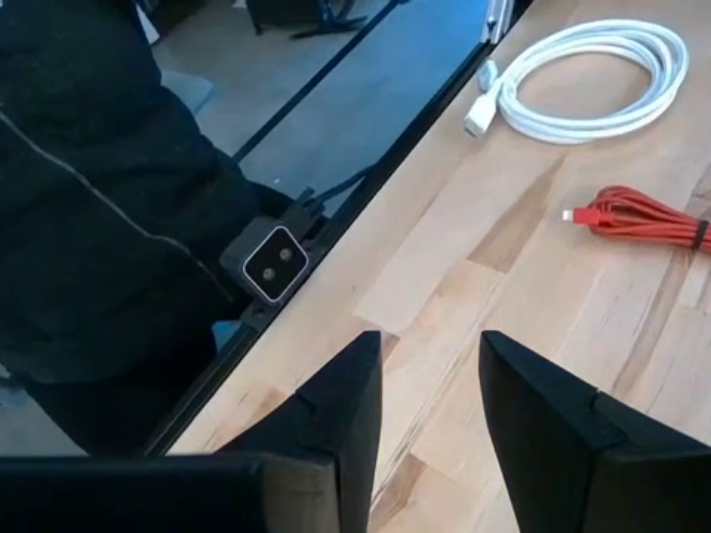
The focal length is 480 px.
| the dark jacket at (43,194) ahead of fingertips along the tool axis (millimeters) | 274 |
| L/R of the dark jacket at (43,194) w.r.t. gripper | left |
